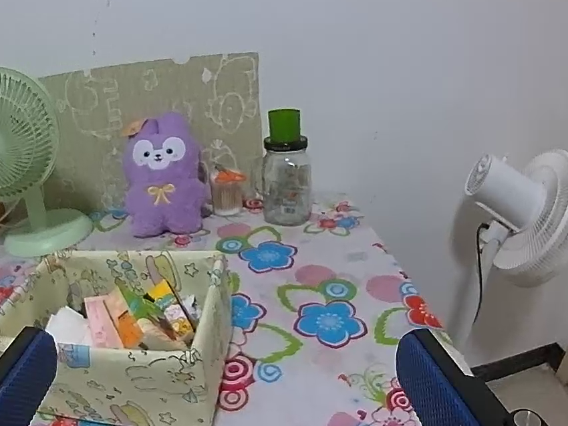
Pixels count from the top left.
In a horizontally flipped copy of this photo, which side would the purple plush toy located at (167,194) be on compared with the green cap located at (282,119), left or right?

Right.

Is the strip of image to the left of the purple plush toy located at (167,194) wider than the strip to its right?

No.

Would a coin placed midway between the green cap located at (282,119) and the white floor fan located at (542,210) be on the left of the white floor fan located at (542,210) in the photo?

Yes.

